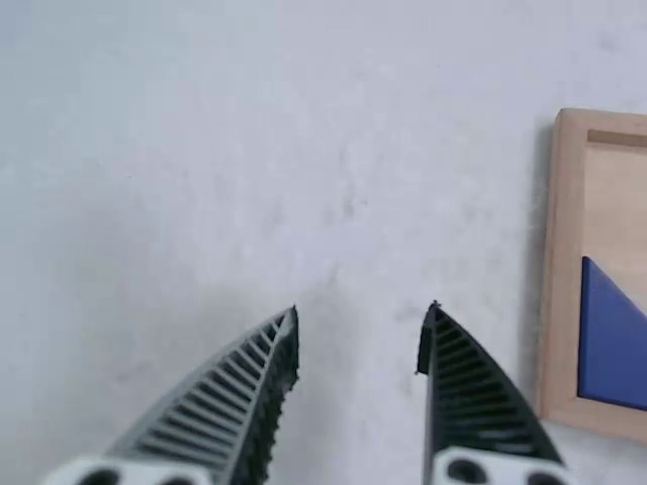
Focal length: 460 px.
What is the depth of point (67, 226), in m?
0.180
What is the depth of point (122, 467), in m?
0.077
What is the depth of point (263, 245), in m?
0.170
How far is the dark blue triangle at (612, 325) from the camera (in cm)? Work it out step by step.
Physical size ~ 3.8 cm
Edges: (612, 280), (612, 403)
Size in the image = 403 - 280 = 123 px
Depth = focal length * physical size / size in the image = 460 * 3.8 / 123 = 14.2 cm
